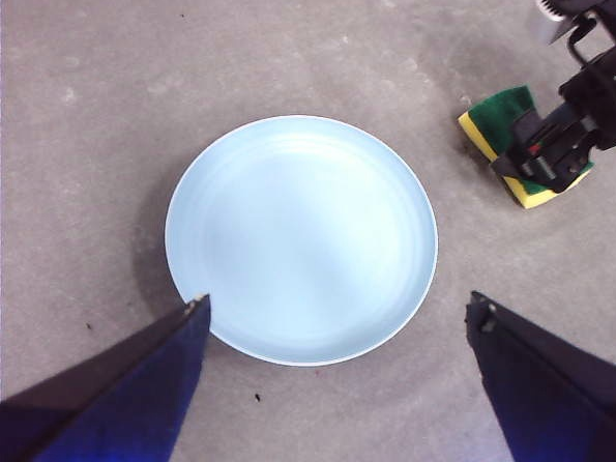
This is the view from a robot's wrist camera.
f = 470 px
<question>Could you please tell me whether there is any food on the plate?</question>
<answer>No, the plate is empty.</answer>
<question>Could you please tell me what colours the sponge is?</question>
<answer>The sponge is yellow and dark green.</answer>
<question>Going 4 in along the direction the fingers point: short of the plate at <301, 238> still? Write 1 for yes and 0 for no.</question>
<answer>1</answer>
<question>Left or right: which way must the jaws travel to line up with the plate at <301, 238>? Tell me briefly.</question>
<answer>Left, judging by the image.</answer>
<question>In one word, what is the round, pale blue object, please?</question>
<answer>Plate</answer>
